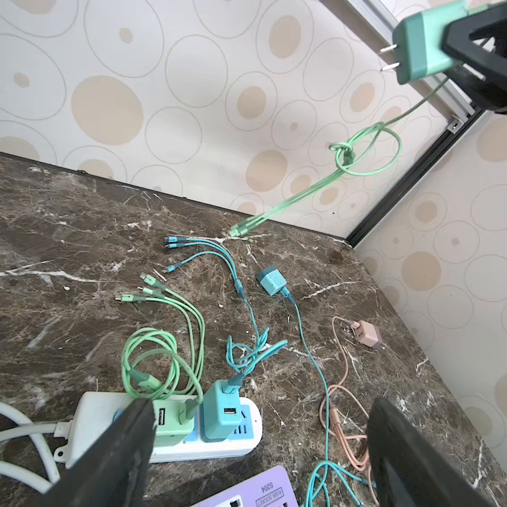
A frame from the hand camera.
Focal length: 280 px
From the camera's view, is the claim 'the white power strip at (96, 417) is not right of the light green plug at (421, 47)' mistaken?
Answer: no
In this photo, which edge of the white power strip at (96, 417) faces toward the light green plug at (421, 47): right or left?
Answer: right
